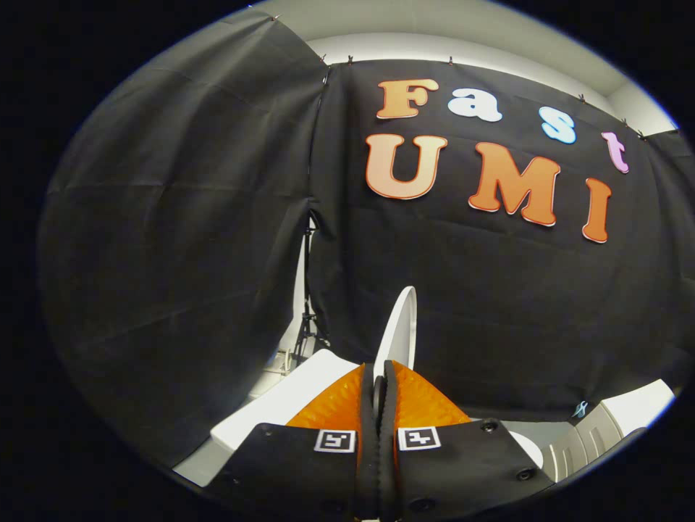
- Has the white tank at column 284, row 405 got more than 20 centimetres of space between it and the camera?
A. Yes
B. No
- A
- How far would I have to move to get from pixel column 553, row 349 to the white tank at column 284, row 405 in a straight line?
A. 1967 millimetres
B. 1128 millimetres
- B
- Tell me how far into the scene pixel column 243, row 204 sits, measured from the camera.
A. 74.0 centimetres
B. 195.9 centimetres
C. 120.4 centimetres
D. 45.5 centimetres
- A
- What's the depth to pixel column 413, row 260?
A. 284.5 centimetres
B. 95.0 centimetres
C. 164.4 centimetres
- B
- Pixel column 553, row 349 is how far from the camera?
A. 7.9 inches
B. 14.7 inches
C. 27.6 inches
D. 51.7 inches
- C
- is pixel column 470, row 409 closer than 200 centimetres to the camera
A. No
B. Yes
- B
